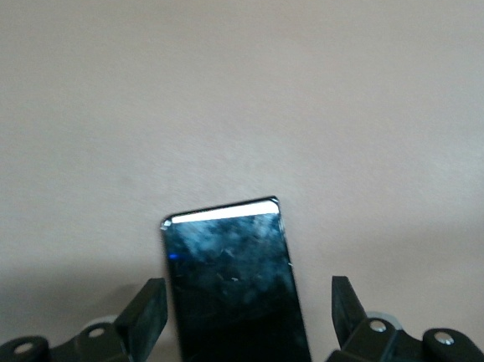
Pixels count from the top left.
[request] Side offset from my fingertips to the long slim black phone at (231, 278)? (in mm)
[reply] 13 mm left
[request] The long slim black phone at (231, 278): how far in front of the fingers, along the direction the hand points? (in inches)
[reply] 1.2 in
